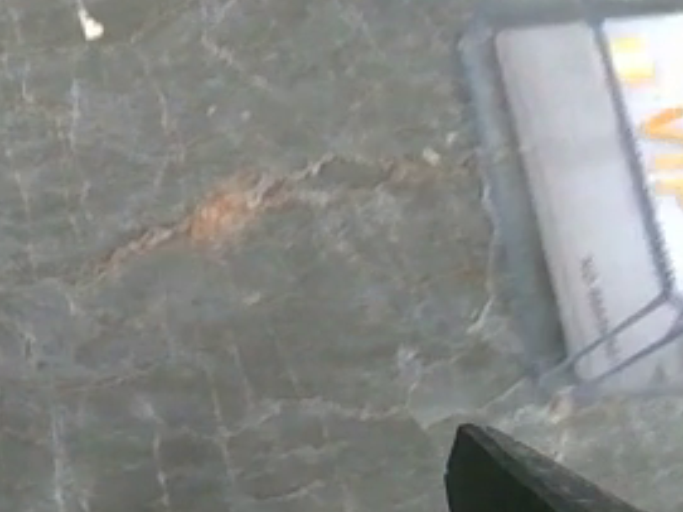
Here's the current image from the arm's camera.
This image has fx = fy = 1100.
camera depth of pixel [91, 195]:
0.243 meters
Euclidean distance pixel [235, 79] to pixel [286, 432]:
0.085 meters
pixel [669, 316] camera distance:
0.251 meters
